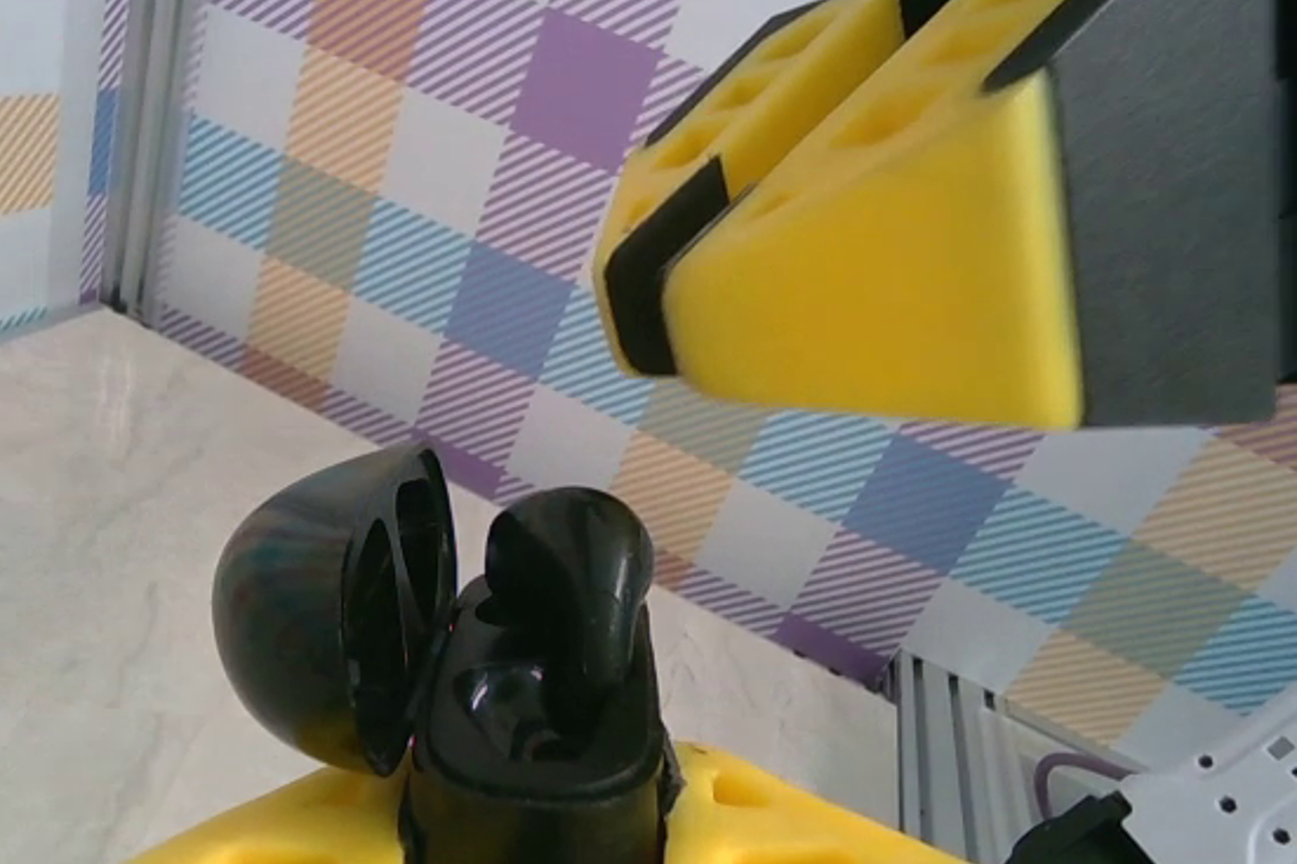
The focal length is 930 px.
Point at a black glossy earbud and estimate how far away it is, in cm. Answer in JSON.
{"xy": [568, 549], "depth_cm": 8.4}
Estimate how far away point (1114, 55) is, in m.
0.08
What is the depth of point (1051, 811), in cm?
63.6
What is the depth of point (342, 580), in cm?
7.0
